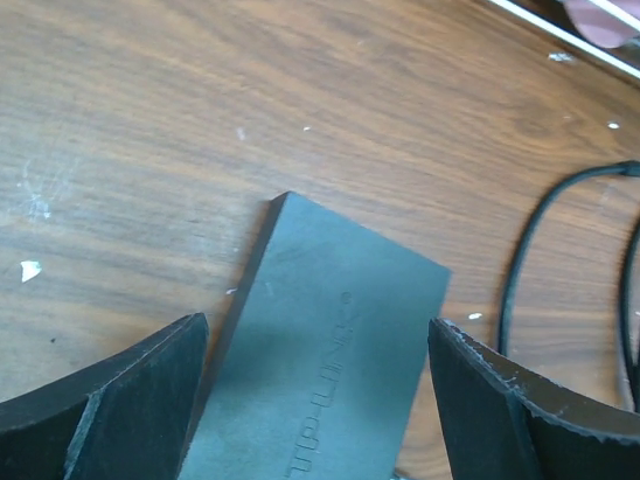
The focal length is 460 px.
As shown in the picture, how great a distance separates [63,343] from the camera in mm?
190

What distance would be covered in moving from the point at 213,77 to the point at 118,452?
0.182 metres

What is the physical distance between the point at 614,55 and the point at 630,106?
4.4 centimetres

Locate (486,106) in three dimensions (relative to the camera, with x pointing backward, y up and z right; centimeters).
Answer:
(-29.3, 8.7, 10.9)

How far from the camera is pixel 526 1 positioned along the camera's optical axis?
1.031 ft

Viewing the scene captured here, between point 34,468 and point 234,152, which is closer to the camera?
point 34,468

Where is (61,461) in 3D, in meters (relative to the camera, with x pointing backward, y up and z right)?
(-0.070, -0.034, -0.040)

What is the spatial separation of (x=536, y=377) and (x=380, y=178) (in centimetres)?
17.7

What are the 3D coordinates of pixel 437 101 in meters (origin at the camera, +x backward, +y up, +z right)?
(-0.278, 0.085, 0.072)

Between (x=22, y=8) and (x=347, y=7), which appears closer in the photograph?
(x=22, y=8)

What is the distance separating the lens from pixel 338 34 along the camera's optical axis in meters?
0.254

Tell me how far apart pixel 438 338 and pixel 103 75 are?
0.181 meters

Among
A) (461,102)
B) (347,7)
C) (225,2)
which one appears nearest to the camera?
(225,2)

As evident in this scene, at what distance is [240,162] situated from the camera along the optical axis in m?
0.226

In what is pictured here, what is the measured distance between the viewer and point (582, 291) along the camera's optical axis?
31.5 centimetres

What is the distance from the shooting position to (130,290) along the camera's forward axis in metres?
0.201

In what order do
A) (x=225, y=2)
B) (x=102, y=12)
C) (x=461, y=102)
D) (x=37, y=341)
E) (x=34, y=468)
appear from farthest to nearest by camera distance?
(x=461, y=102)
(x=225, y=2)
(x=102, y=12)
(x=37, y=341)
(x=34, y=468)

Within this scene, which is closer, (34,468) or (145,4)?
(34,468)

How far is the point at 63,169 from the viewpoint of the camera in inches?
7.72

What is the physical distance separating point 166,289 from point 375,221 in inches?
4.51

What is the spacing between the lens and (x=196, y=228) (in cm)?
21.5

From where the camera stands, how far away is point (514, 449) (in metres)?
0.076

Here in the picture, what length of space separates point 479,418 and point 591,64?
34.8cm
